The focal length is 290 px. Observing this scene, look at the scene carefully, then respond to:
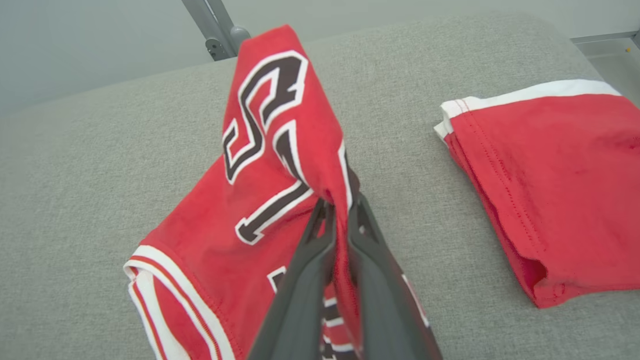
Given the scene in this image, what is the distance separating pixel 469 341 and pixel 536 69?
26.1 centimetres

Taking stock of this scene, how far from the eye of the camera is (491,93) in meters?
0.26

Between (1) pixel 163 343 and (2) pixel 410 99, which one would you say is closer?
(1) pixel 163 343

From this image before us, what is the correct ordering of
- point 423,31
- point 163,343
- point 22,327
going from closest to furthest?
1. point 163,343
2. point 22,327
3. point 423,31

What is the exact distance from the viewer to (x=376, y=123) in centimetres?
26.4

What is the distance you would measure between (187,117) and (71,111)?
0.652 ft

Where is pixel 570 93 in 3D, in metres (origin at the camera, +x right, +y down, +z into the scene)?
(0.198, -0.068, 0.213)

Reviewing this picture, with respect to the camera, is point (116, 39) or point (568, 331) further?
point (116, 39)

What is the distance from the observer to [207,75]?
0.36 m

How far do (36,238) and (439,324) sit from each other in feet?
1.20

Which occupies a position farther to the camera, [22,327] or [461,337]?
[22,327]

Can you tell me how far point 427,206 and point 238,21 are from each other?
597 millimetres

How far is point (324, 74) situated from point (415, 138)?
13.1cm

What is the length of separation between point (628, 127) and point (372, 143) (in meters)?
0.18

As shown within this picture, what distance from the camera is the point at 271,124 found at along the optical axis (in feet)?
0.34

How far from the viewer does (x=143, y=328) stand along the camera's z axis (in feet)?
0.71

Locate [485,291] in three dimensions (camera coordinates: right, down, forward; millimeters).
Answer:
(111, 75, 187)

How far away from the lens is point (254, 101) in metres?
0.10

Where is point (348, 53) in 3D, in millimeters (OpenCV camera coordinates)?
(33, -146, 329)

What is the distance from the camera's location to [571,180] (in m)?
0.18

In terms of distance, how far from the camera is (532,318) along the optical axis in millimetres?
175

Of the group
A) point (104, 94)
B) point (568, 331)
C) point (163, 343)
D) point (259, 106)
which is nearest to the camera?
point (259, 106)

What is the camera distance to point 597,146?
181 millimetres
